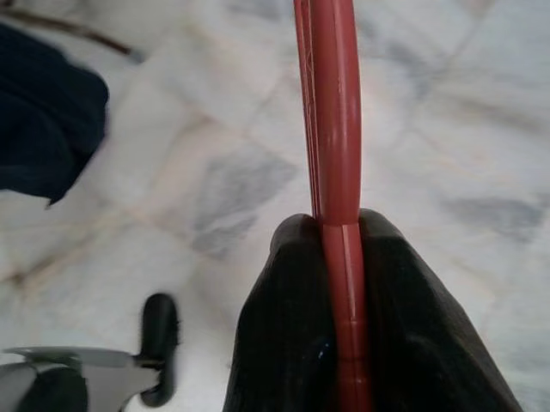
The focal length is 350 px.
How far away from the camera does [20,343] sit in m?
0.600

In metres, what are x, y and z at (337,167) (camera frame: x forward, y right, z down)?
(0.069, 0.012, -0.007)

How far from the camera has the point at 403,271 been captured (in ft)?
0.213

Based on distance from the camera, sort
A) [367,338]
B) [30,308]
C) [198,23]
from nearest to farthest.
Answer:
[367,338] → [30,308] → [198,23]

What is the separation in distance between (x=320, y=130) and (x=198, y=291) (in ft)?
1.998

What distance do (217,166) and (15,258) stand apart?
40.4 centimetres

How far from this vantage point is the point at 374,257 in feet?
0.229

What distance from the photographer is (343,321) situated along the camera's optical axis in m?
0.065

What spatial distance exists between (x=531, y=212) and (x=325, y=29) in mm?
839

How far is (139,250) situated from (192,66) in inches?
16.42

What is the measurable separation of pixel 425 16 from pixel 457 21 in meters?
0.083

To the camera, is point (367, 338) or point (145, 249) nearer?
point (367, 338)

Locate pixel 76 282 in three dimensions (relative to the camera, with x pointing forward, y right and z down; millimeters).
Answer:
(619, -364, 143)

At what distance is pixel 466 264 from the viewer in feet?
2.170

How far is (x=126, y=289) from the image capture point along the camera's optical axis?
0.623 meters

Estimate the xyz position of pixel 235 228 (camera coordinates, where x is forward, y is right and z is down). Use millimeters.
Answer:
(656, -79, 47)

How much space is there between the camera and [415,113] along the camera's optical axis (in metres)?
0.763

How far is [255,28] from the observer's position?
2.556 feet

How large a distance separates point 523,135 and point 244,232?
2.288 feet

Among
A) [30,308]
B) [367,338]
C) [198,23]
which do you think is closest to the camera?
[367,338]

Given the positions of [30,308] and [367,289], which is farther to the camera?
[30,308]

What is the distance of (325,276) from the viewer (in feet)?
0.214

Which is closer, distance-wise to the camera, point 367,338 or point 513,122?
point 367,338
